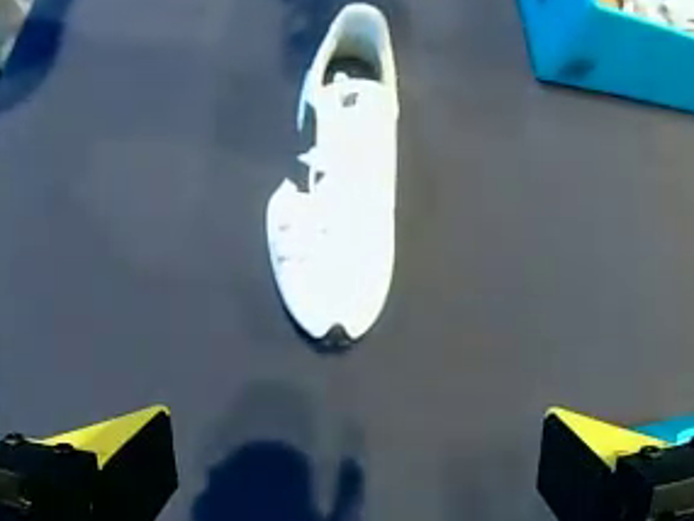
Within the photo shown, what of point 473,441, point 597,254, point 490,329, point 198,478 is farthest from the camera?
point 597,254

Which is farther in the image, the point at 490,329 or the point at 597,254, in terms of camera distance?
the point at 597,254

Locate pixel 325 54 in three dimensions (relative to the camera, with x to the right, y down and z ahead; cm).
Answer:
(-2.1, -19.0, 44.8)

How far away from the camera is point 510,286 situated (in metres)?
0.482

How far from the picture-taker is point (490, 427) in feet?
1.448

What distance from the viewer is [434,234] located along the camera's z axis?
0.487 m

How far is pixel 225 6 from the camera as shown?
536 mm

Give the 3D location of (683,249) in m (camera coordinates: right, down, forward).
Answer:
(0.404, -0.008, 0.524)

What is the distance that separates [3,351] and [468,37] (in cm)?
61.3

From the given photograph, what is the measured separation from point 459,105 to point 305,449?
0.384 meters

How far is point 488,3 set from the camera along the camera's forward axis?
58.9 cm

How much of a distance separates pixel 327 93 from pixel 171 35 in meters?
0.225

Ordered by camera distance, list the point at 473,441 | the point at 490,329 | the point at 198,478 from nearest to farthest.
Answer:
the point at 198,478, the point at 473,441, the point at 490,329

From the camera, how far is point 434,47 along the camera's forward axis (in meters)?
0.554

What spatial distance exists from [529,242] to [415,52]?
0.819ft

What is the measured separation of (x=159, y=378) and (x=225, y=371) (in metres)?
0.059

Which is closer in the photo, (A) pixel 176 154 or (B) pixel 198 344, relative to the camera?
(B) pixel 198 344

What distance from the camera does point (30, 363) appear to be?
1.316 ft

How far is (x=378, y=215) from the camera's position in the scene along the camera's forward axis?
41.1 cm

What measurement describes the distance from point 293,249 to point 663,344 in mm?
412

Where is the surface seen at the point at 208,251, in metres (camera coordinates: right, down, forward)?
(-0.126, -0.007, 0.455)

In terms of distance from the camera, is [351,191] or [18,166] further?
[18,166]

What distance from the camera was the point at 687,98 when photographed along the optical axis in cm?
55.7
